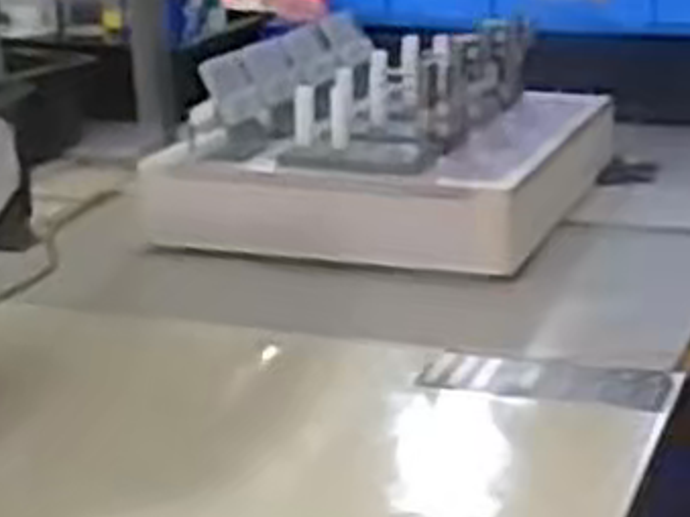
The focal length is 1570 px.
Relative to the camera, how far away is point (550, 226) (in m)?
1.287

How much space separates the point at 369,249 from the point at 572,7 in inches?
23.44

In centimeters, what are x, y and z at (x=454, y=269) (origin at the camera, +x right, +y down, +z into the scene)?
(8.5, 0.9, 121.0)

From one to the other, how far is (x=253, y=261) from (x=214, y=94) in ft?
0.445

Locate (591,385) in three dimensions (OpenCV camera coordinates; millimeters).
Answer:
(160, 83, 1019)

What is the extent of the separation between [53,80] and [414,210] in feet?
1.786

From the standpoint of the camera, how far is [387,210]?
122.5 centimetres

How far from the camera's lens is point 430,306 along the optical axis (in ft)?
4.025

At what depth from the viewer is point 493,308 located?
3.994 ft

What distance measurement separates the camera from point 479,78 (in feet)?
4.511

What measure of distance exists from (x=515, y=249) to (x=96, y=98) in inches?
24.46

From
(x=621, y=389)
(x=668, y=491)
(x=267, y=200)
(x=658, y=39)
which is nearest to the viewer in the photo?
(x=621, y=389)

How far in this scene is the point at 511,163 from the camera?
1295 millimetres

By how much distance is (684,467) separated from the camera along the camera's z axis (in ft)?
6.714

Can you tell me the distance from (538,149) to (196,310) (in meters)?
0.323

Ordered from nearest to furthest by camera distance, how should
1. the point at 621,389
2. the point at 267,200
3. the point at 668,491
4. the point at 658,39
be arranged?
1. the point at 621,389
2. the point at 267,200
3. the point at 658,39
4. the point at 668,491

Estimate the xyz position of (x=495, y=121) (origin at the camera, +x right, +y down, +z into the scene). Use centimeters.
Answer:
(13.4, -12.2, 139.9)

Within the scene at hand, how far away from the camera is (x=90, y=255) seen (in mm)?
1281

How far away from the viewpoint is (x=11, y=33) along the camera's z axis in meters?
1.763

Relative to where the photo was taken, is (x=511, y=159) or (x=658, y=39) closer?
(x=511, y=159)

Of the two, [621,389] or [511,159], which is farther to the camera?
[511,159]

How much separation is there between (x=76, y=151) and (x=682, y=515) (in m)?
0.941

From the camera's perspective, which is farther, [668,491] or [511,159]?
[668,491]
